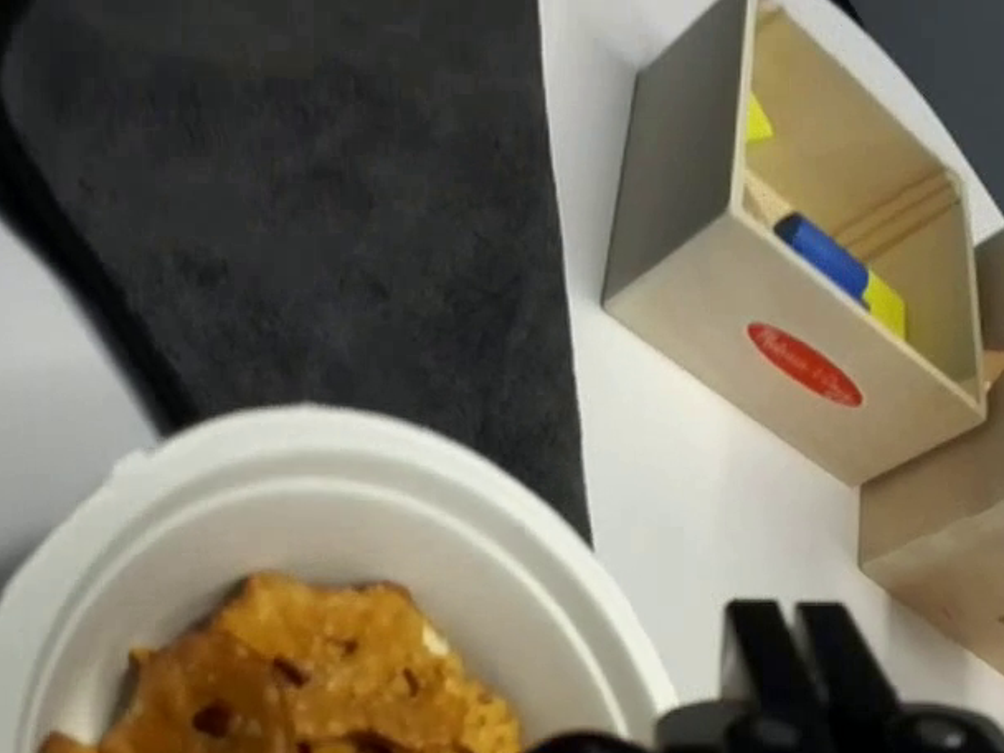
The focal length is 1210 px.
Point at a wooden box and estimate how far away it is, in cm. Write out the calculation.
Pixel: (862, 393)
Edges: (632, 102), (977, 424)
Apparent size = √((977 − 632)² + (424 − 102)²) = 472 px
Physical size ≈ 17.6 cm
Depth = focal length × physical size ÷ apparent size = 1210 × 17.6 ÷ 472 = 45.1 cm
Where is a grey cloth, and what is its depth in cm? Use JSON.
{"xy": [268, 157], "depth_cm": 32.3}
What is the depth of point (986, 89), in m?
1.539
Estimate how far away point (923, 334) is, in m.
0.473
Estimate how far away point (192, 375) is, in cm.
28.3
